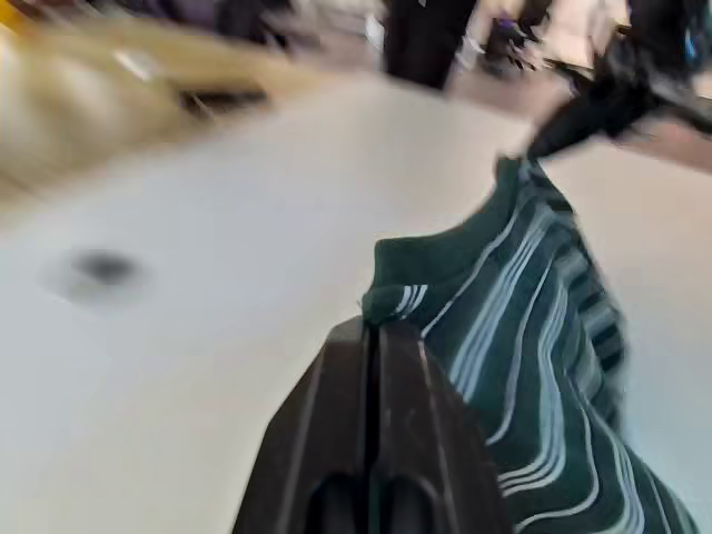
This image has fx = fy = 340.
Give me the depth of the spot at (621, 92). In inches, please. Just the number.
8.5

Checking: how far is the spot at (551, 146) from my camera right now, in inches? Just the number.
8.7

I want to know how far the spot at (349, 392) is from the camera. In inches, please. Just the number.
2.5

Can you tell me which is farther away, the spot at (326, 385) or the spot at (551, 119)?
spot at (551, 119)

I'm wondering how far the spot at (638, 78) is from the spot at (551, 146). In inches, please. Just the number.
2.6

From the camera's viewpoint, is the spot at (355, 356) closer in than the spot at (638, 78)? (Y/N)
Y

